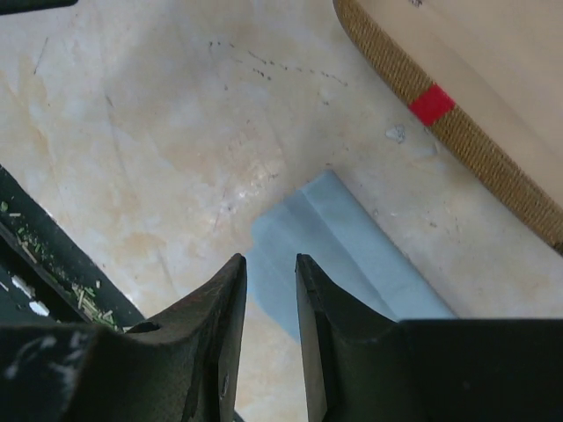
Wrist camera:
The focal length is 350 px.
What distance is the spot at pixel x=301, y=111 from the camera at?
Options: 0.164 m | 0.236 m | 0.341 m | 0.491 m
0.164 m
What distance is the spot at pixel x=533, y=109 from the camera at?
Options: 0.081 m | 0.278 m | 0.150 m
0.150 m
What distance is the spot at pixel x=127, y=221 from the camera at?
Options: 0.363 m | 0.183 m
0.183 m
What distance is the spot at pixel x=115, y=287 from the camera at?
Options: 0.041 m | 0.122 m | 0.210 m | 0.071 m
0.210 m
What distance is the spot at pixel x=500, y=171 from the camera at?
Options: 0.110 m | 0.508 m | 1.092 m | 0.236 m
0.110 m
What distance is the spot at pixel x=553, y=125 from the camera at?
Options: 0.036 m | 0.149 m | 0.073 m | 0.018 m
0.149 m
